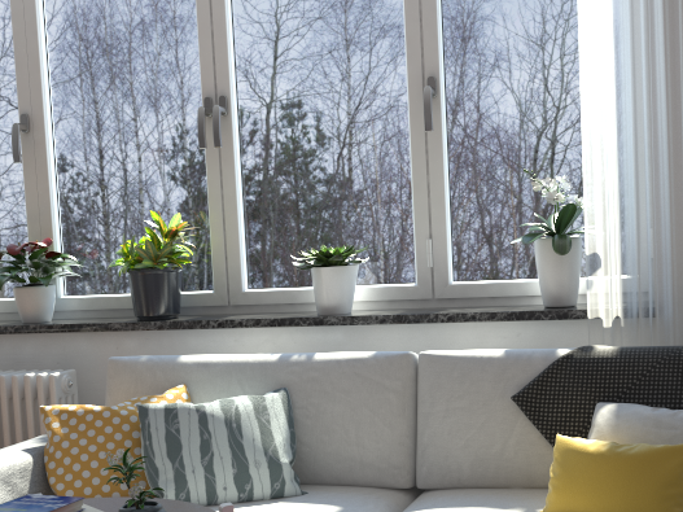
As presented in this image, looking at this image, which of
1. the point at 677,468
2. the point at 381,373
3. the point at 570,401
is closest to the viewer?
the point at 677,468

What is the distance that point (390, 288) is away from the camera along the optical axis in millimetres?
3968

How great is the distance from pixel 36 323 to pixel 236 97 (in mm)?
1094

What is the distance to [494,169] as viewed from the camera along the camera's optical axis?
3.88m

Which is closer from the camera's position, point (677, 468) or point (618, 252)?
point (677, 468)

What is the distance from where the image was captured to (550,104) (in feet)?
12.5

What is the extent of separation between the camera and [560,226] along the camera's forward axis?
11.9ft

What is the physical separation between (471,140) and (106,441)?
1560mm

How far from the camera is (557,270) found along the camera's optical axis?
3614mm

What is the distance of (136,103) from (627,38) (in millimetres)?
1818

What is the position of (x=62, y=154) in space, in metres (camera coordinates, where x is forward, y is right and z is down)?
(4.40, -1.05, -0.38)

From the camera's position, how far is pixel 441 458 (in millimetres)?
3286

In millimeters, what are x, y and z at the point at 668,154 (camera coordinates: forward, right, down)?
(3406, 965, -297)

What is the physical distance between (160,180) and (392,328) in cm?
111

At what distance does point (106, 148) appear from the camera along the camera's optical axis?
14.2 ft

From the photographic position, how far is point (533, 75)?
383 centimetres

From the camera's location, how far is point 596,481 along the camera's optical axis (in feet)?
9.10

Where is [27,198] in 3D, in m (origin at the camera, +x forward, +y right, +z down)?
(4.40, -1.19, -0.21)

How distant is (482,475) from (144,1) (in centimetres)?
216

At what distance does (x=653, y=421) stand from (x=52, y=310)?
90.5 inches

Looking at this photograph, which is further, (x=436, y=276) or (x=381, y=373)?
(x=436, y=276)

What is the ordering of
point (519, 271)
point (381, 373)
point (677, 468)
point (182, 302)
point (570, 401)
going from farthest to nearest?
point (182, 302) > point (519, 271) > point (381, 373) > point (570, 401) > point (677, 468)
